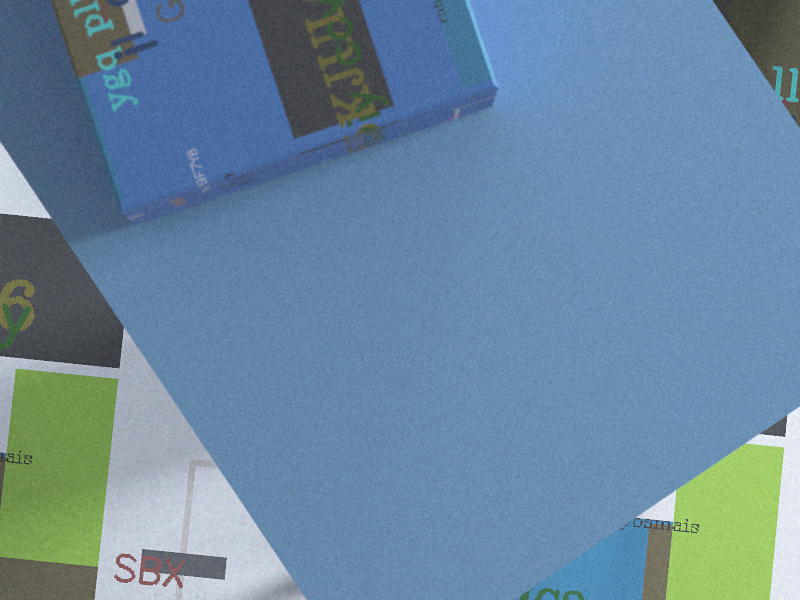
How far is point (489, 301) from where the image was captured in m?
0.579

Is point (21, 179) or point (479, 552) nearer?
point (479, 552)

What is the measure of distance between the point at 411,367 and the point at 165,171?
7.9 cm

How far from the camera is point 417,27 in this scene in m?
0.545

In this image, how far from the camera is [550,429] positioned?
577mm

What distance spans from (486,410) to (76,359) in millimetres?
632

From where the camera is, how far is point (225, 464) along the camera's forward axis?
1.893 ft

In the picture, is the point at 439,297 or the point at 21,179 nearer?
the point at 439,297

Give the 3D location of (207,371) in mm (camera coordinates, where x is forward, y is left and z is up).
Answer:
(578, 46, -17)

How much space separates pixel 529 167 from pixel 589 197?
0.053 feet

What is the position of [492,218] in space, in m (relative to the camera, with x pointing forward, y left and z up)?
(0.580, -0.022, 0.019)

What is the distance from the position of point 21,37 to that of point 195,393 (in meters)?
0.095

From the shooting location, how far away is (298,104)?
54.4 cm

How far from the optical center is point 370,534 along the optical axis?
1.891 ft

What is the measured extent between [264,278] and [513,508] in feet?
0.265

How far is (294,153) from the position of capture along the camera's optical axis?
544mm

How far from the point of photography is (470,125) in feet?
1.905

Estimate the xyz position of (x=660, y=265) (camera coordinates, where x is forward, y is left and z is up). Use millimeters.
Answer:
(579, -62, 8)

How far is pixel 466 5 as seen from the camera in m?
0.545

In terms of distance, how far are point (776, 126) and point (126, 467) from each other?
65.3 centimetres

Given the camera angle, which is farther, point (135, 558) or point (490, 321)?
point (135, 558)
